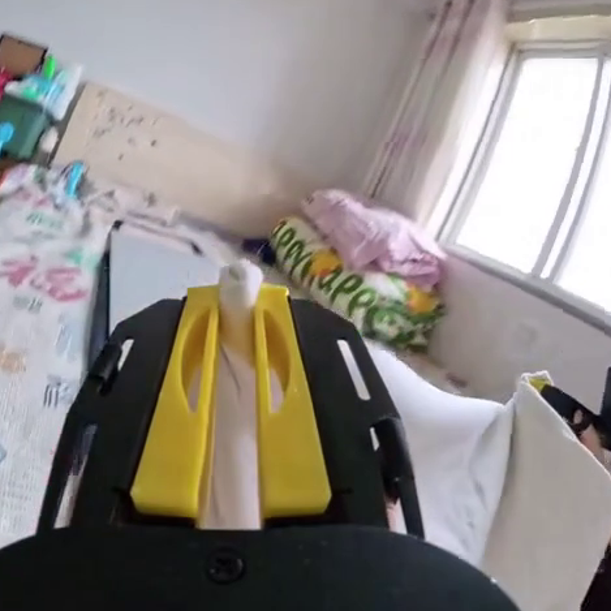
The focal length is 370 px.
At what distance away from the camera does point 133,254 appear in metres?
1.671

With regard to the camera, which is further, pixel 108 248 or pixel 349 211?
pixel 349 211

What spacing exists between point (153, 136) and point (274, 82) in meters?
1.316

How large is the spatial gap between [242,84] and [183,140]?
0.810 meters

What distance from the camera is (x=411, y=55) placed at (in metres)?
3.535

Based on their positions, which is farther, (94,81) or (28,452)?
(94,81)

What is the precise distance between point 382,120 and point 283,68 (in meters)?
1.241

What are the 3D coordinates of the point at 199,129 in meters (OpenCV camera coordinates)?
(-0.951, -1.656, 3.083)

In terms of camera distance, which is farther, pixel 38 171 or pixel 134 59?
pixel 134 59

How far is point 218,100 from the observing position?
9.987 ft

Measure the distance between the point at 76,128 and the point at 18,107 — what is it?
59.2 centimetres

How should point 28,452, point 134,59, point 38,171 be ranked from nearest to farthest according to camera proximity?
point 28,452 < point 38,171 < point 134,59

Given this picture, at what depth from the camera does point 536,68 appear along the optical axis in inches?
110.44

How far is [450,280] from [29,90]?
3.699 metres

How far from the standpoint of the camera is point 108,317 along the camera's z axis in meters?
0.982

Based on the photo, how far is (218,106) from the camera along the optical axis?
306.4 cm

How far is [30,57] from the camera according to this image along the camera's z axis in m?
2.085

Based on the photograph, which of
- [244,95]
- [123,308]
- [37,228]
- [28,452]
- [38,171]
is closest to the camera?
[28,452]

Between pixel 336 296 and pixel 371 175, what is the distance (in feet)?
5.885

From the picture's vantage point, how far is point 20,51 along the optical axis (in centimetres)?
201.1

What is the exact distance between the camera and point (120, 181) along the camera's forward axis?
2.870 meters

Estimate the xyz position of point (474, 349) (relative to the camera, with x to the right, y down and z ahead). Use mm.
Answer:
(1268, 335, 2612)

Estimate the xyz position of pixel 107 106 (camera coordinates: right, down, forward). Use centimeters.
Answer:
(-170.6, -177.9, 261.1)
